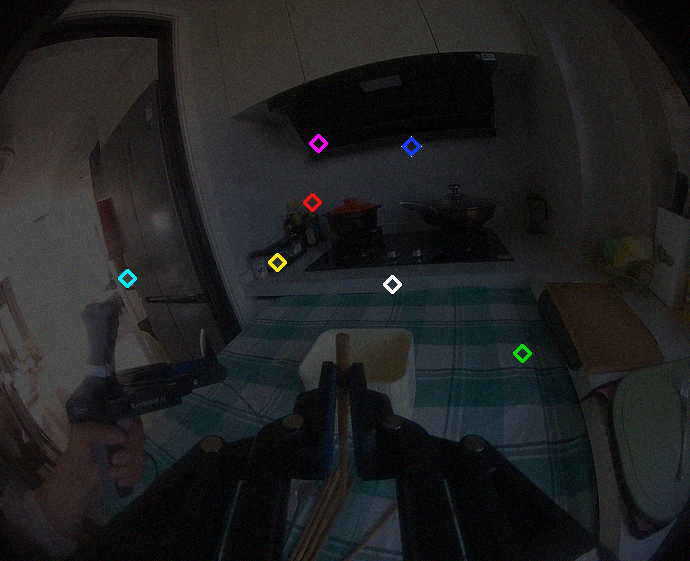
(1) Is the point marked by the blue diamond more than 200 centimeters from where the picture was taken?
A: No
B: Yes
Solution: A
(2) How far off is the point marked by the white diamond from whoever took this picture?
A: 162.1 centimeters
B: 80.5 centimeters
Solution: B
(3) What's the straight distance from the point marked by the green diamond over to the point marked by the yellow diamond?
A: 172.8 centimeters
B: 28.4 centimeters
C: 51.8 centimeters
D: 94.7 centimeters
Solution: D
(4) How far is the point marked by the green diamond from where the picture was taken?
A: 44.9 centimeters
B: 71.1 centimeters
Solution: A
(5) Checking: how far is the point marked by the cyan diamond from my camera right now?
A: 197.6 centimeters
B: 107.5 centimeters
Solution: A
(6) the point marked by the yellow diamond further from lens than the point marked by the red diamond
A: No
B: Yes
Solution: A
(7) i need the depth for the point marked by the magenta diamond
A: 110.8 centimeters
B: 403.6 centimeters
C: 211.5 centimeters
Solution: A
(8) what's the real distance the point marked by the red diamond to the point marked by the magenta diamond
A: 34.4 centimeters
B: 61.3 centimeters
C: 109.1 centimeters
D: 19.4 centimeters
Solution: A
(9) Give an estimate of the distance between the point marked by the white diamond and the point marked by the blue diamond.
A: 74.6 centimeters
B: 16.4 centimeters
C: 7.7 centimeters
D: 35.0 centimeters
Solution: A
